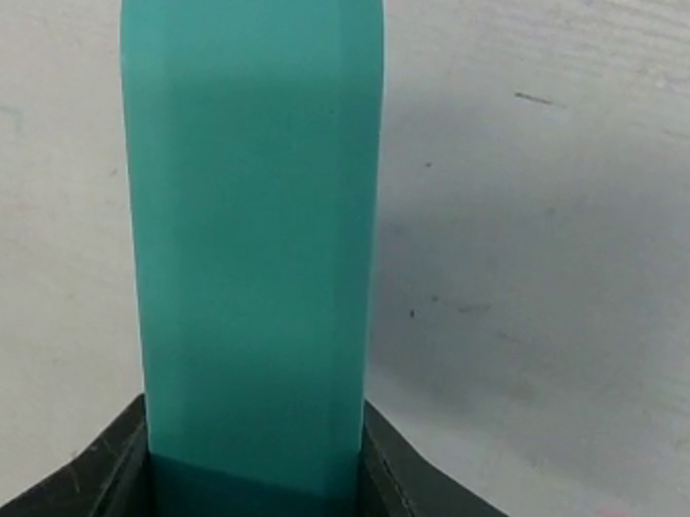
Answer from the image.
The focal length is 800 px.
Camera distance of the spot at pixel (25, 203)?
26.5 centimeters
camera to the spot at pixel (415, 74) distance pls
22.0 centimeters
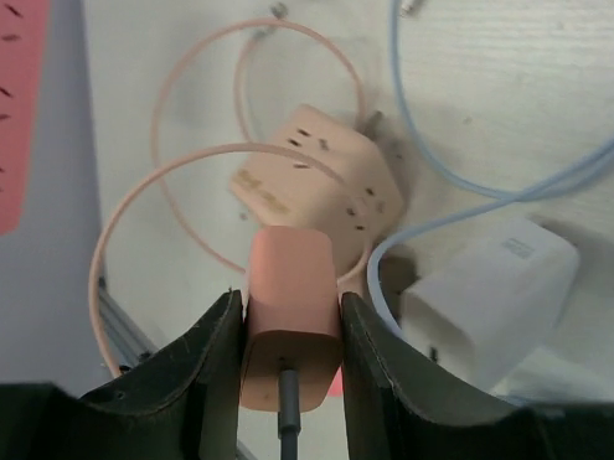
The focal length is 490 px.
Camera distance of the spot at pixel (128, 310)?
64.2 centimeters
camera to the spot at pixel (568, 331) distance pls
19.3 centimeters
